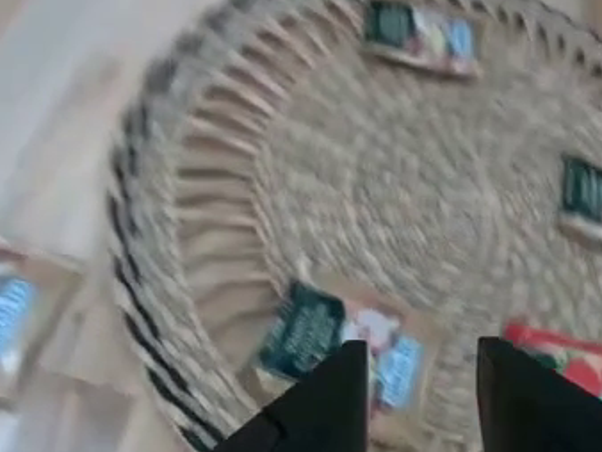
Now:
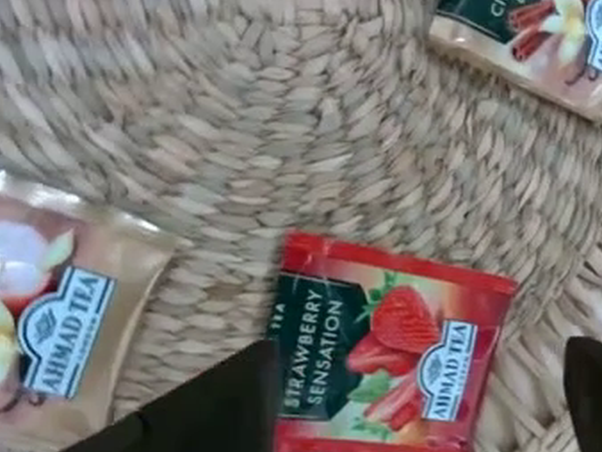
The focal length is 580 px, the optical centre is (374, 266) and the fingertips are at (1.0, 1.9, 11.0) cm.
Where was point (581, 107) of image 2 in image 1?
out of view
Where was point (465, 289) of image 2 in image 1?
out of view
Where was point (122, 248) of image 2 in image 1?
[423, 326]
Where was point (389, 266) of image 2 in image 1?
[568, 344]
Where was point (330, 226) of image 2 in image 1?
[527, 324]
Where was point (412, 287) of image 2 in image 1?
[583, 358]
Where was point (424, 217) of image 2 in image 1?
[578, 322]
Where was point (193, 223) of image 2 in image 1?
[453, 318]
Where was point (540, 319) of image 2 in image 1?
out of view
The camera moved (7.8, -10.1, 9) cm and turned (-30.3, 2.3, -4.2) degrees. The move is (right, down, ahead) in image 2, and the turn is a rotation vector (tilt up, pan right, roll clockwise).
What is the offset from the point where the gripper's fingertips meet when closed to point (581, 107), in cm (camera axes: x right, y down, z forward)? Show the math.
Match in image 1: out of view, so can't triangulate
Depth ~ 18.7 cm
Right of the camera = (x - centre x) * depth / focal length = (581 - 374) * 18.7 / 580 = 6.7 cm
Down from the camera = (y - centre y) * depth / focal length = (107 - 266) * 18.7 / 580 = -5.1 cm
From the fingertips = (right, down, depth) - fingertips = (6.7, -5.1, 18.7) - (1.0, 1.9, 11.0) = (5.7, -7.0, 7.7) cm
Between the fingers? no
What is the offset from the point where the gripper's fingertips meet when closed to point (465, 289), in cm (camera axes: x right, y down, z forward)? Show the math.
Match in image 1: out of view, so can't triangulate
Depth ~ 18.0 cm
Right of the camera = (x - centre x) * depth / focal length = (465 - 374) * 18.0 / 580 = 2.8 cm
Down from the camera = (y - centre y) * depth / focal length = (289 - 266) * 18.0 / 580 = 0.7 cm
From the fingertips = (right, down, depth) - fingertips = (2.8, 0.7, 18.0) - (1.0, 1.9, 11.0) = (1.8, -1.2, 7.0) cm
Between the fingers? no
